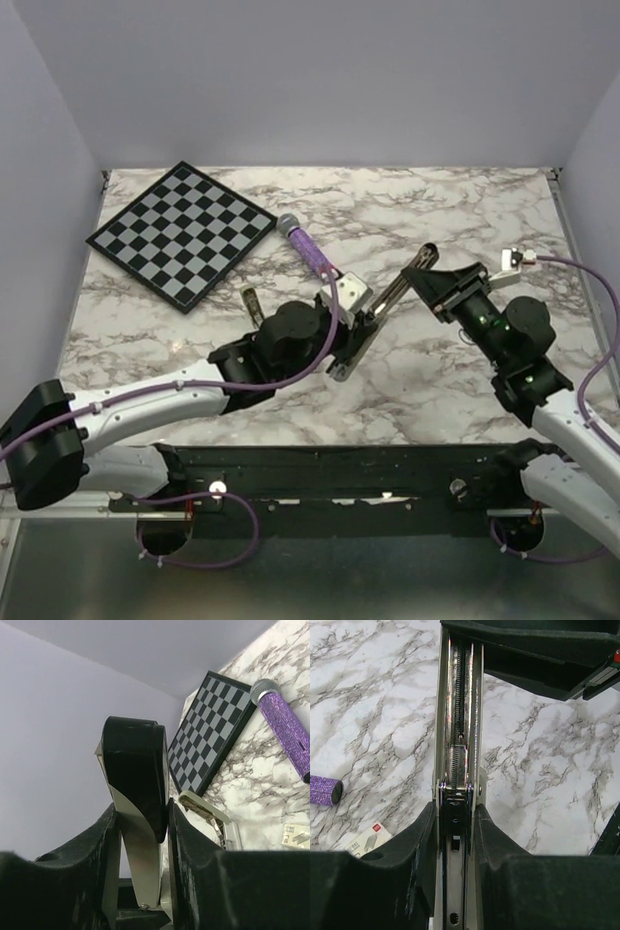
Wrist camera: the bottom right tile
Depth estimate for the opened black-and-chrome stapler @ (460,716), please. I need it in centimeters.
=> It's about 12.9 centimeters away.
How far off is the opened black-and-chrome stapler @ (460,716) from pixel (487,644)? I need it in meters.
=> Close to 0.038 meters.
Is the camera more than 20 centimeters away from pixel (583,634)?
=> no
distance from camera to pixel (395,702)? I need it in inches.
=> Maybe 17.8 inches.
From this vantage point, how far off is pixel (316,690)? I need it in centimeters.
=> About 44.8 centimeters from the camera.
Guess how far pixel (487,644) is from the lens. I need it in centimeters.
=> 12.6 centimeters or so.
